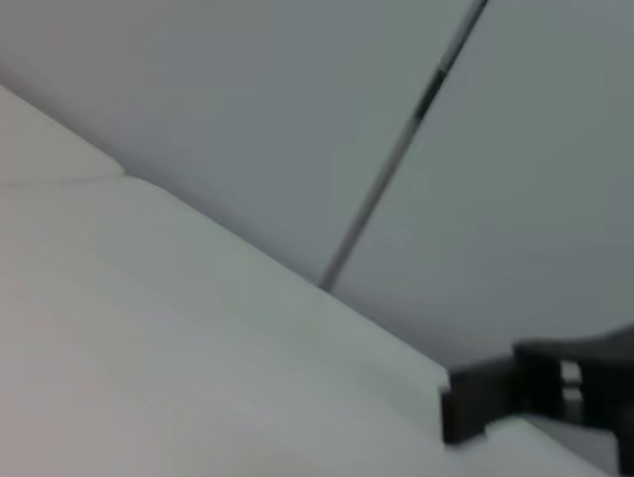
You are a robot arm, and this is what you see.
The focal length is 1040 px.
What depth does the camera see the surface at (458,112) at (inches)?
About 33.0 in
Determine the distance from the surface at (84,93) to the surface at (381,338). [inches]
About 13.7 in
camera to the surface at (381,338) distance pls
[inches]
About 32.7 in
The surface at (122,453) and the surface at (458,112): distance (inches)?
About 17.4 in
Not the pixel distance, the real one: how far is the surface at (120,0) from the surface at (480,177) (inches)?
About 13.9 in
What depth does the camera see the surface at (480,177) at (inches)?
About 33.0 in
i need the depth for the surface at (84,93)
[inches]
About 37.0 in
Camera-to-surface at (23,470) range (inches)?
About 17.9 in
